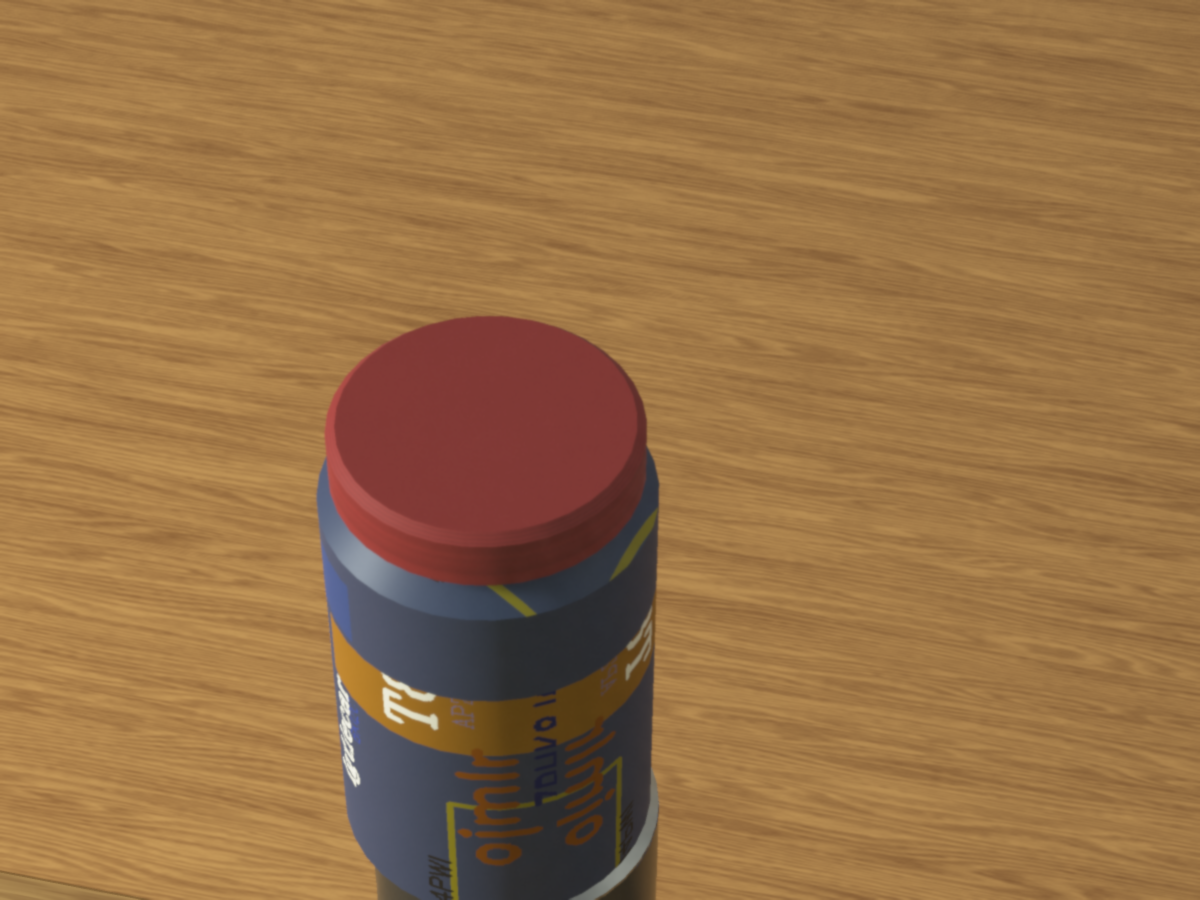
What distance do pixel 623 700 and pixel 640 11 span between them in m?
1.702

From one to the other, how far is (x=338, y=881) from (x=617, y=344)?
1.575ft

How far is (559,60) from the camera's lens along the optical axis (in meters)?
2.205

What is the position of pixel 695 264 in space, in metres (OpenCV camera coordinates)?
(0.068, -0.132, 2.046)

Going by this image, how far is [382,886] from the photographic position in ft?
2.166

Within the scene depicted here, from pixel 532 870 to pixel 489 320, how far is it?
12.1cm

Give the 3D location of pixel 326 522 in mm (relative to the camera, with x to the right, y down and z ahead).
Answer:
(-54, 14, 569)

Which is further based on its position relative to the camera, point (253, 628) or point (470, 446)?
point (253, 628)

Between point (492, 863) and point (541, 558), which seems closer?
point (541, 558)

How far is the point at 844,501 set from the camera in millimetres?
1887

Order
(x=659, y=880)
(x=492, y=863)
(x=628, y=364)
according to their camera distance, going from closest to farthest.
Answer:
(x=492, y=863) → (x=659, y=880) → (x=628, y=364)

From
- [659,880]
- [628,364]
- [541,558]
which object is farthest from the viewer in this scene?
[628,364]

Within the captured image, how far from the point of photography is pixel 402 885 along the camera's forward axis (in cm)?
62.7

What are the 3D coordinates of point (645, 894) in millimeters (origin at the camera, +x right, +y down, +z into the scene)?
(10, 102, 661)

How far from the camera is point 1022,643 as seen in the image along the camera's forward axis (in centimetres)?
180.3

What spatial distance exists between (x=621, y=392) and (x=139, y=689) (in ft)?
4.103

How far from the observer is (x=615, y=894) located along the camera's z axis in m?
0.644

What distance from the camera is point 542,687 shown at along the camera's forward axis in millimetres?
571

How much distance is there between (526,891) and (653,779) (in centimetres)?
5.4

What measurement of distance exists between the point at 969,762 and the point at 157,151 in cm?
79.0

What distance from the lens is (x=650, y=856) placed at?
0.654 meters

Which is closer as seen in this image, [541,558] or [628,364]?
[541,558]

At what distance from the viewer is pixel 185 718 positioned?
175.9 cm
